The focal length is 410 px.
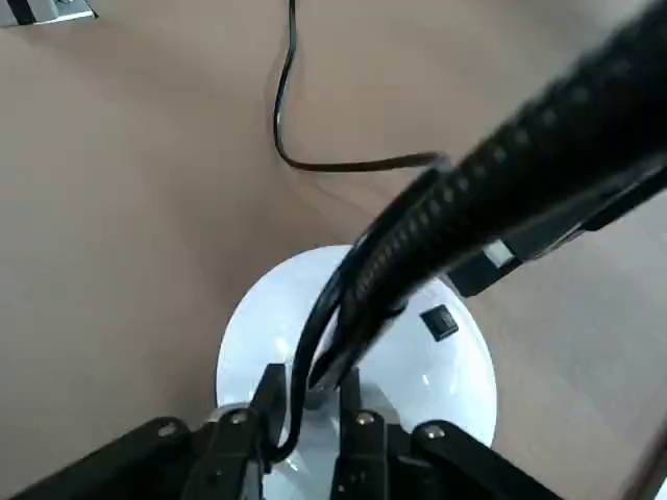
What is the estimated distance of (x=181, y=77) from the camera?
277 millimetres

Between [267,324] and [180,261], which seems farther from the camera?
[180,261]

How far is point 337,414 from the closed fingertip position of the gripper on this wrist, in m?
0.028

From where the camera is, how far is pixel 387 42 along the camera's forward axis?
341 mm

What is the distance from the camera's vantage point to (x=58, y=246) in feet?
0.673

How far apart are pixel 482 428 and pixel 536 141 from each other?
0.592 ft

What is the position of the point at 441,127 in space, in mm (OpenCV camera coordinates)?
(80, -97, 305)

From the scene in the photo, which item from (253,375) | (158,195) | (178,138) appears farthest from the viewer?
(178,138)

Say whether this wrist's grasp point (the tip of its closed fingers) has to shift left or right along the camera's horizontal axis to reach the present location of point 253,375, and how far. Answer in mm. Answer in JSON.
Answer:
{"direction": "left", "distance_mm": 28}

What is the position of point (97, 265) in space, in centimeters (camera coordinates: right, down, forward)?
(-12.1, 0.5, 20.5)

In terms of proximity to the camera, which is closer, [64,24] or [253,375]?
[253,375]

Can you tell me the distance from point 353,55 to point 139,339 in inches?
10.40

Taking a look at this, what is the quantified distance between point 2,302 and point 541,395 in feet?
0.904

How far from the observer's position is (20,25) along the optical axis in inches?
10.59

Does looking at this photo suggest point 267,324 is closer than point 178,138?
Yes

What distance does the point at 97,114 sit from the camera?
9.78 inches

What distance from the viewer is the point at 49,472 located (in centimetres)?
16.1

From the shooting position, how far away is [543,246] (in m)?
0.136

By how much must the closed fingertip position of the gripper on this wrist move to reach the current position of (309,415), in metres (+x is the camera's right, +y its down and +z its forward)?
(-0.003, 0.018, 0.017)

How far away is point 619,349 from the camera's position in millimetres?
244

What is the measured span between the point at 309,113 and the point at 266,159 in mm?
54

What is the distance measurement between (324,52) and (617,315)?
0.282 m

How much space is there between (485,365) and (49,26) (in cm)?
35.2

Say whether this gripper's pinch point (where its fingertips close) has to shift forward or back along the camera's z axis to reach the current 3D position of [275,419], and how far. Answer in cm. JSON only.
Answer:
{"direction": "back", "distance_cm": 3.1}

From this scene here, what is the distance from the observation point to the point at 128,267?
0.207 m

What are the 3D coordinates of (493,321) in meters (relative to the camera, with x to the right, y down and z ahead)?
(0.092, 0.038, 0.235)

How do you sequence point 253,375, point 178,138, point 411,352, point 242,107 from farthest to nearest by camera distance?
1. point 242,107
2. point 178,138
3. point 411,352
4. point 253,375
